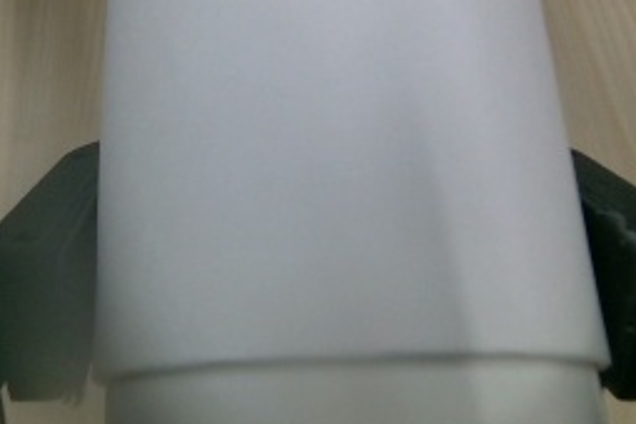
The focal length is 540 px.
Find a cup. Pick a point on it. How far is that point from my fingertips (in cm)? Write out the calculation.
Where the fingertips would meet: pixel (309, 170), depth: about 11.2 cm
Cup: pixel (337, 113), depth: about 6.4 cm
Forward = object depth - fingertip depth = 6.4 - 11.2 = -4.8 cm
Right of the fingertips: about 0.0 cm
Down from the fingertips: about -1.0 cm
Distance = sqrt(forward^2 + right^2 + down^2) = sqrt((-4.8)^2 + 0.0^2 + (-1.0)^2) = 4.9 cm
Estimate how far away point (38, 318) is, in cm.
6.9
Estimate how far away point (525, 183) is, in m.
0.068
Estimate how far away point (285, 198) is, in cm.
6.3
